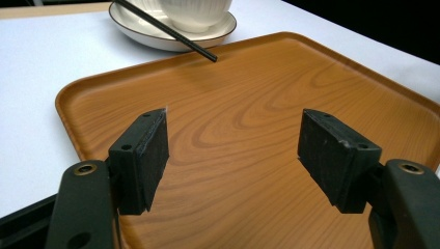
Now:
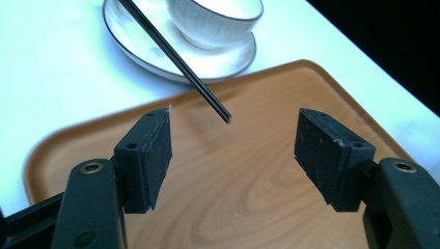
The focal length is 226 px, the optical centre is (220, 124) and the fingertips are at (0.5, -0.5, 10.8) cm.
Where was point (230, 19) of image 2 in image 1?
out of view
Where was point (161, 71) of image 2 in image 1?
[156, 39]
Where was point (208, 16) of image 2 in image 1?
out of view
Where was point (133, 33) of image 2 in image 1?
[131, 21]
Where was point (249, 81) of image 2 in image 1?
[236, 48]
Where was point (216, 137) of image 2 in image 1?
[210, 83]
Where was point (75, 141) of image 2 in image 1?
[91, 89]
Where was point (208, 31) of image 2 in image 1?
[190, 11]
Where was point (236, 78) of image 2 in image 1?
[222, 45]
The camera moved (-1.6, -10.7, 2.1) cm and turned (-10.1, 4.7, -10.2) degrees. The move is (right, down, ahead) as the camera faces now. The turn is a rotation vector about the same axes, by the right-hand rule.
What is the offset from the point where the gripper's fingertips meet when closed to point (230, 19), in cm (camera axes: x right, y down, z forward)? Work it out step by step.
Same point in image 1: out of view, so can't triangulate
Estimated depth: about 22.5 cm
Right of the camera: about 1.1 cm
Down from the camera: about -10.6 cm
Offset = (right, down, depth) - fingertips = (1.1, -10.6, 22.5) - (0.5, -0.5, 10.8) = (0.6, -10.1, 11.7) cm
Between the fingers? no
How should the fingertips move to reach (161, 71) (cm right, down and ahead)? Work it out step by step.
Same point in image 1: (156, 39)
Lens distortion: small
Without the rotation = (156, 39) rotated by (10.1, -4.7, 10.2) degrees = (150, -27)
Parallax in y = -27 - 71 = -98 px
Pixels from centre = -27 - 124 = -151 px
Depth = (focal length * move down - pixels from centre * move ahead) / parallax = (226 * (-10.7) - (-151) * 2.1) / (-98) = (-2418.2 - (-317.1)) / (-98) = -2101.1 / (-98) = 21.4 cm
Right of the camera = (x - centre x) * depth / focal length = (161 - 220) * 21.4 / 226 = -5.6 cm
Down from the camera = (y - centre y) * depth / focal length = (71 - 124) * 21.4 / 226 = -5.0 cm
Offset = (right, down, depth) - fingertips = (-5.6, -5.0, 21.4) - (0.5, -0.5, 10.8) = (-6.1, -4.5, 10.6) cm
Between the fingers? no
